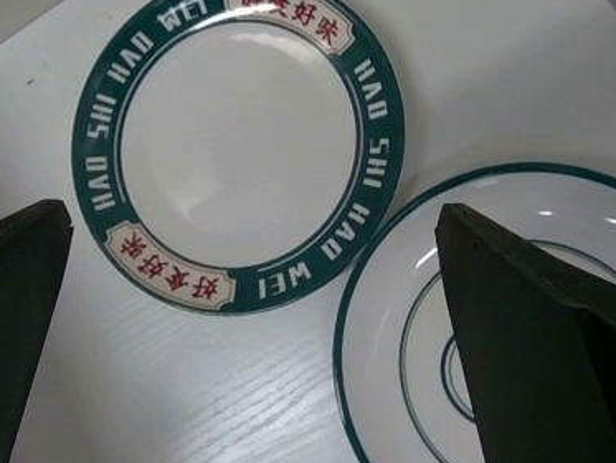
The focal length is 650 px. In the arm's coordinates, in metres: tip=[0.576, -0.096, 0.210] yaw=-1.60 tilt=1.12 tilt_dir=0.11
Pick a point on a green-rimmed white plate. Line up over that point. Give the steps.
Green-rimmed white plate: pixel (398, 372)
Going straight down, the gripper lands at: (365, 253)
Error right in the image ≈ 0.013 m
Error up in the image ≈ -0.055 m
Image right, in the arm's axes = (cos(yaw), sin(yaw)) = (cos(-1.60), sin(-1.60)) = (-0.029, -1.000)
Image up, in the arm's axes = (-sin(yaw), cos(yaw)) = (1.000, -0.029)
Move = error right · image right + error up · image up = 0.013 · (-0.029, -1.000) + (-0.055) · (1.000, -0.029) = (-0.055, -0.011) m
Target = tip + move = (0.576, -0.096) + (-0.055, -0.011) = (0.521, -0.107) m
Distance to move = √((-0.055)² + (-0.011)²) = 0.056 m
Already lined up (within 0.02 m)? 0.056 ≥ 0.02, so no
